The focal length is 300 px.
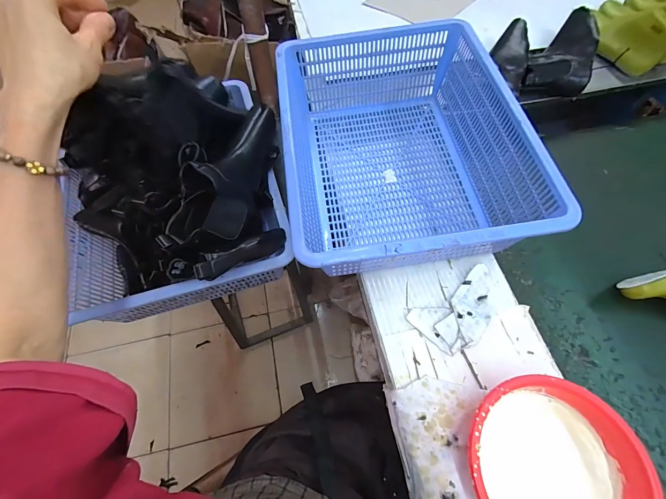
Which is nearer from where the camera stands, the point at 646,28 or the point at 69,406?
the point at 69,406

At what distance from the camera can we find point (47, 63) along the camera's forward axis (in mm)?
245

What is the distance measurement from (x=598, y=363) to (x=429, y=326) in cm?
28.0

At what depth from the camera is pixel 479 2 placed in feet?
2.883

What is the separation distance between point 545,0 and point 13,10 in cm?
124.1

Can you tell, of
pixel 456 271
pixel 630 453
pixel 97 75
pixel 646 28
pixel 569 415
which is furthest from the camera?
pixel 646 28

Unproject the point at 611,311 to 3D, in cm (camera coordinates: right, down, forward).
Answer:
(47.5, 10.7, 51.3)

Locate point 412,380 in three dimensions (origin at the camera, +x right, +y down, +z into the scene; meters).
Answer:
(0.117, 0.193, 0.442)

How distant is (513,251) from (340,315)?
818 millimetres

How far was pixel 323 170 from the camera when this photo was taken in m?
0.619

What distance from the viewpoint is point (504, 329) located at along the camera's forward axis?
0.466 metres

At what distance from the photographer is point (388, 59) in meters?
0.632

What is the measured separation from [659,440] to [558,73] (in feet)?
2.382

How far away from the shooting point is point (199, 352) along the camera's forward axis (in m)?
1.199

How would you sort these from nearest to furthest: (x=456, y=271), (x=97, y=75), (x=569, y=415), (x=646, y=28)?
1. (x=97, y=75)
2. (x=569, y=415)
3. (x=456, y=271)
4. (x=646, y=28)

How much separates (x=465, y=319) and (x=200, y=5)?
5.200 ft

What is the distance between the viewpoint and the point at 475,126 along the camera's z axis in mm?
561

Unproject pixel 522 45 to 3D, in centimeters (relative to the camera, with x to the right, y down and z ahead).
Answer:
(44.6, -48.0, 70.8)

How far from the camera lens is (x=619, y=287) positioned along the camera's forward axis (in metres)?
0.505

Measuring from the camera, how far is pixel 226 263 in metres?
0.409

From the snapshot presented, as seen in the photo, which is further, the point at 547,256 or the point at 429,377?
the point at 547,256

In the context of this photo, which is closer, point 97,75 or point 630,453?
point 97,75

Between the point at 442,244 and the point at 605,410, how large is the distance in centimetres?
27.9
